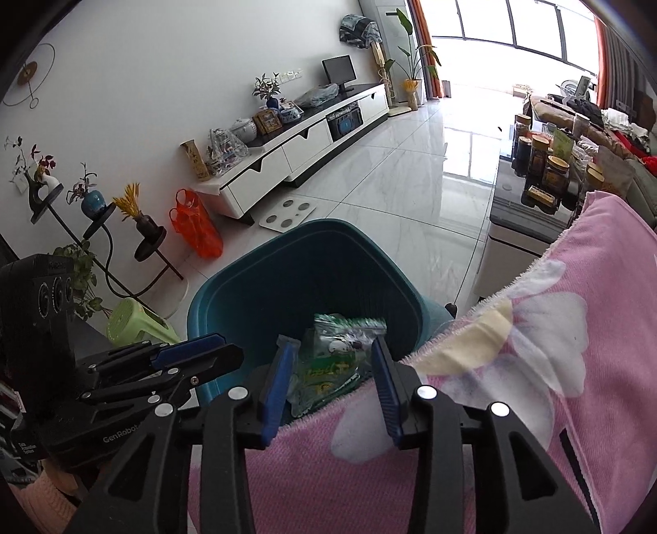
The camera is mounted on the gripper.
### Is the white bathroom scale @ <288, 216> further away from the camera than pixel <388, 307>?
Yes

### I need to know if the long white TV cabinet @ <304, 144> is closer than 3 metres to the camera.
Yes

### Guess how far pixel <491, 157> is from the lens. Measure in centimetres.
~144.1 centimetres

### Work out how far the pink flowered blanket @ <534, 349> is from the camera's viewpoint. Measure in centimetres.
~8.5 centimetres

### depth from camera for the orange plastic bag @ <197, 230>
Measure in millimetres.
~1252 millimetres

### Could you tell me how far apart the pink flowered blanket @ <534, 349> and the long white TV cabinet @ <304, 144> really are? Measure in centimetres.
~177.9 centimetres

